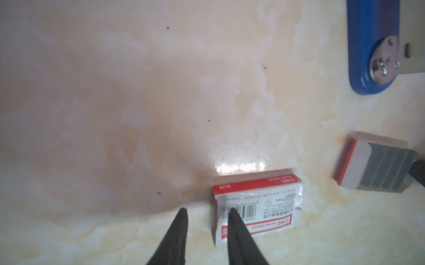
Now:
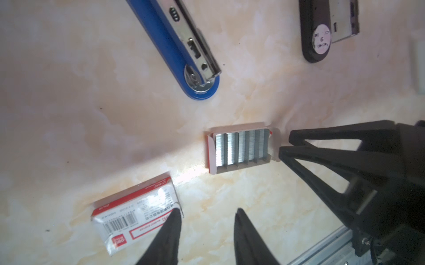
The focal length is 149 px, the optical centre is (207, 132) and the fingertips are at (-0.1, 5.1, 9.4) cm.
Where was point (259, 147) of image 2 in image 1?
[392, 172]
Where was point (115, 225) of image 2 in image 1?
[231, 212]
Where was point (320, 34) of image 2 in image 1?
out of view
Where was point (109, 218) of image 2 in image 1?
[230, 202]
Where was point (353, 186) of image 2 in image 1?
out of view
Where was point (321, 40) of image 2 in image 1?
out of view
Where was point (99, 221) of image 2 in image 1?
[219, 202]
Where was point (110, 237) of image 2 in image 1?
[221, 224]
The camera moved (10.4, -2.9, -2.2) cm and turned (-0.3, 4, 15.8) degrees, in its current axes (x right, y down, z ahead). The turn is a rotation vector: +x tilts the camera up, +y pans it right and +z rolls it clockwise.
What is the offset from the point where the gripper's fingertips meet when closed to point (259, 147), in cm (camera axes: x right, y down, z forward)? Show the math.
In image 1: (392, 172)
Lens distortion: small
With the camera's turn undone = (392, 172) rotated by (0.3, -4, -15.8) degrees = (371, 122)
Parallax in x = 371 - 259 = 112 px
Pixels from centre = 371 - 207 = 164 px
Depth = (focal length * move right - pixels from centre * move ahead) / parallax = (149 * 10.4 - 164 * (-2.2)) / 112 = (1549.6 - (-360.8)) / 112 = 1910.4 / 112 = 17.1 cm
Right of the camera = (x - centre x) * depth / focal length = (259 - 207) * 17.1 / 149 = 6.0 cm
Down from the camera = (y - centre y) * depth / focal length = (147 - 132) * 17.1 / 149 = 1.7 cm
Offset = (right, down, depth) - fingertips = (6.0, 1.7, 17.1) - (-0.1, 5.1, 9.4) = (6.1, -3.4, 7.7) cm
Between the fingers? no
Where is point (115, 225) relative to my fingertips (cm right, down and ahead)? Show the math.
In image 1: (231, 212)
Lens distortion: small
With the camera's turn undone = (231, 212) rotated by (0.3, -4, -15.8) degrees = (241, 202)
Parallax in x = 241 - 115 = 126 px
Pixels from centre = 241 - 207 = 34 px
Depth = (focal length * move right - pixels from centre * move ahead) / parallax = (149 * 10.4 - 34 * (-2.2)) / 126 = (1549.6 - (-74.8)) / 126 = 1624.4 / 126 = 12.9 cm
Right of the camera ≈ -8.0 cm
Down from the camera ≈ 7.6 cm
Offset = (right, down, depth) - fingertips = (-8.0, 7.6, 12.9) - (-0.1, 5.1, 9.4) = (-7.9, 2.5, 3.5) cm
Between the fingers? no
